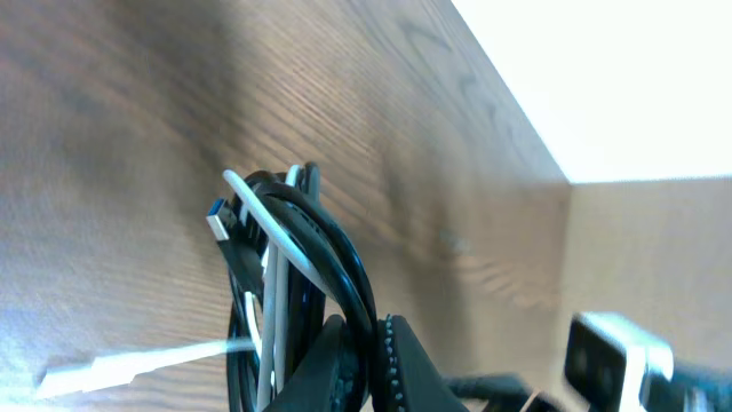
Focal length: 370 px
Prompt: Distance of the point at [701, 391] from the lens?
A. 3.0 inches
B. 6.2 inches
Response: B.

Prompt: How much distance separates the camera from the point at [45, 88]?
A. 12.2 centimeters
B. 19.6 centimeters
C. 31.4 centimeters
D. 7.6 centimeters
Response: B.

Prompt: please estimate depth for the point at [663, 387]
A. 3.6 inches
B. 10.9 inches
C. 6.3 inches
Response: C.

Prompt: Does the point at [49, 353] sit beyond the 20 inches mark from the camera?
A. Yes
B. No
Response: B.

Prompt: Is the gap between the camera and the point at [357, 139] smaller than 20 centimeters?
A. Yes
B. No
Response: B.

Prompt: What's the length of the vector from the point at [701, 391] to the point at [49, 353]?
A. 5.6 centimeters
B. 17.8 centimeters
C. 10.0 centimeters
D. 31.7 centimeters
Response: D.

